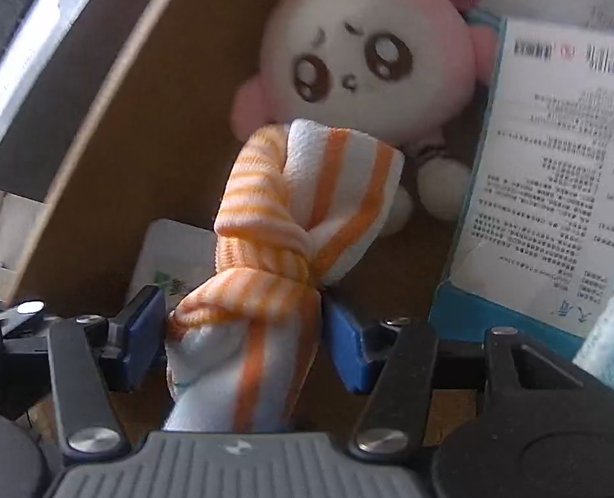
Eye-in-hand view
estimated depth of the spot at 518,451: 57 mm
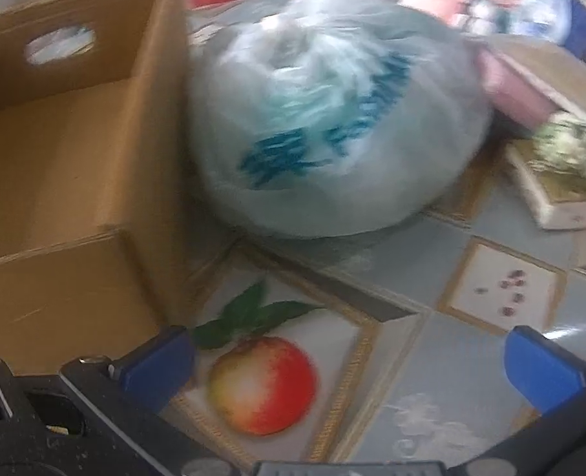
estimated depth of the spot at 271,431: 215 mm
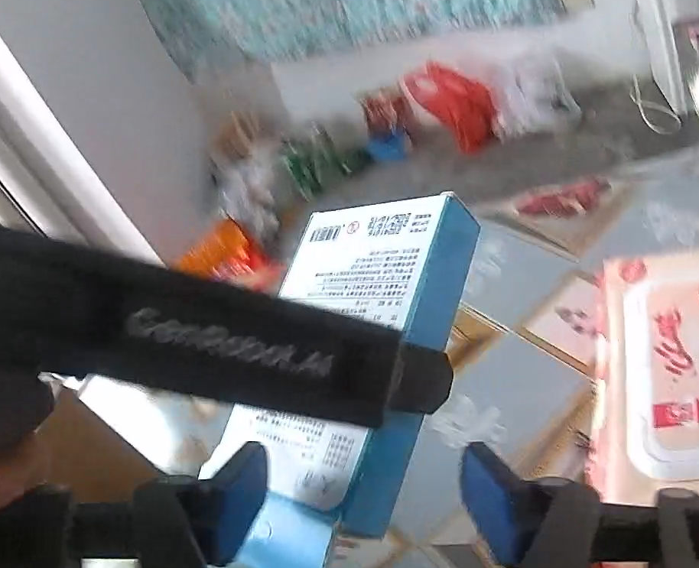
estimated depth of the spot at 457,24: 1521 mm
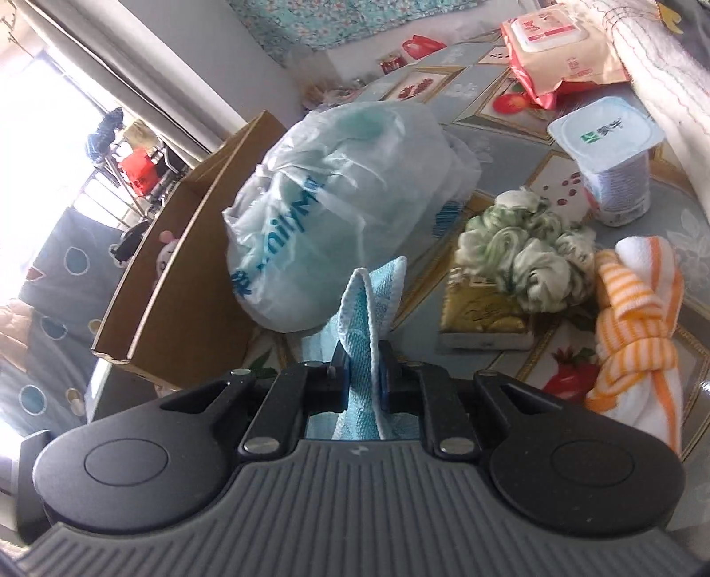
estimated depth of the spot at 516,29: 296 mm
